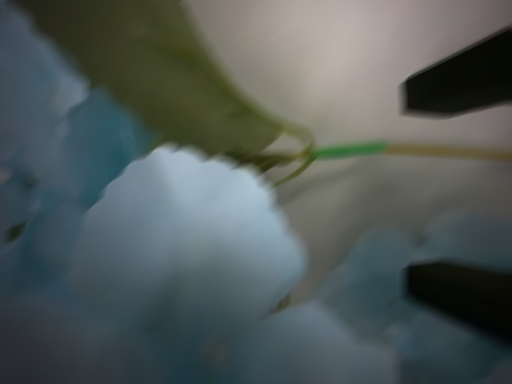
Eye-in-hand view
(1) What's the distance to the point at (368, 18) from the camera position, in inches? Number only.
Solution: 4.8
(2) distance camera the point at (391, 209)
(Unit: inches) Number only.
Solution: 5.8
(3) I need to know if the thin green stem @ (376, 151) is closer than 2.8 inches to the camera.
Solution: no
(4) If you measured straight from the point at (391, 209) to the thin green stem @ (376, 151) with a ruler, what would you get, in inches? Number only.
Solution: 1.2
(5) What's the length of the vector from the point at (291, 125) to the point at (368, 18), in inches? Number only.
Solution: 2.0
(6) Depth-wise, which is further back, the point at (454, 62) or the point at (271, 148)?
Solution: point at (271, 148)
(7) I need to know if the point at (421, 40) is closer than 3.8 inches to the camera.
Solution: no
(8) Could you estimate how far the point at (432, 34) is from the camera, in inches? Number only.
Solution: 4.9
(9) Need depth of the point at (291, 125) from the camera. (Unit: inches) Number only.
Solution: 5.3
